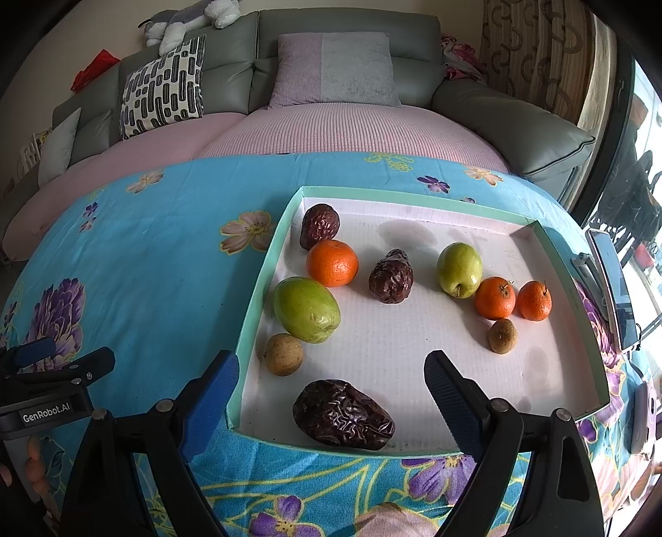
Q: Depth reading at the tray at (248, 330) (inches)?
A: Approximately 5.9 in
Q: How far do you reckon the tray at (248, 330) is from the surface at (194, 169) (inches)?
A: Approximately 13.8 in
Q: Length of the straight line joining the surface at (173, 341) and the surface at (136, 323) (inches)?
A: Approximately 2.0 in
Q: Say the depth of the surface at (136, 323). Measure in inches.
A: Approximately 6.9 in
